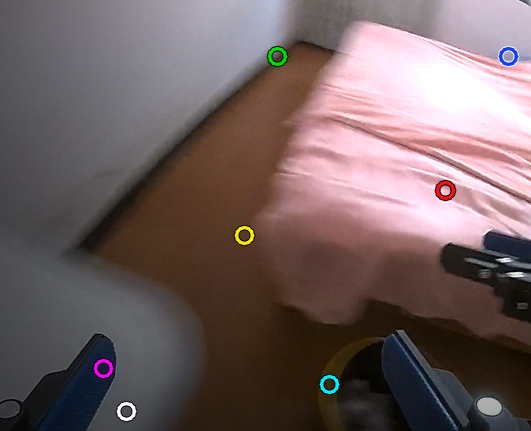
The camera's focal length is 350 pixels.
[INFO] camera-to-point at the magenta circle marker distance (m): 0.093
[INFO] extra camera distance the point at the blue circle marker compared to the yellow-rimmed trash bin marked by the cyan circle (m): 1.529
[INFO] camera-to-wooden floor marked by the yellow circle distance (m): 1.135
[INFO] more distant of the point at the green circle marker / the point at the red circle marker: point at the green circle marker
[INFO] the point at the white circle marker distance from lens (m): 0.141
